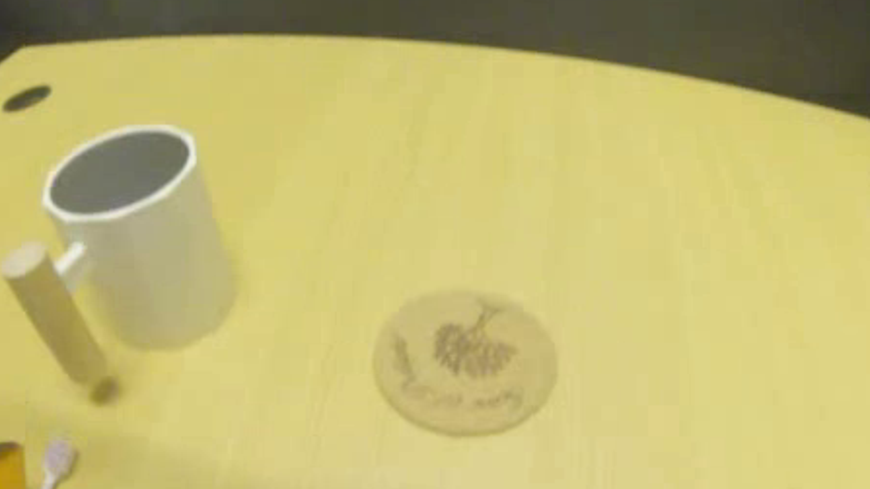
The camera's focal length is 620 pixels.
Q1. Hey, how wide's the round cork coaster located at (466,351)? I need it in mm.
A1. 95 mm

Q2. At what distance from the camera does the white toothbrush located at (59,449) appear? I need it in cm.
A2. 25.9 cm

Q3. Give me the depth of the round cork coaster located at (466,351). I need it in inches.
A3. 12.9 in

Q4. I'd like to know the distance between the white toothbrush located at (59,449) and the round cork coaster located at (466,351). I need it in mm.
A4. 221 mm

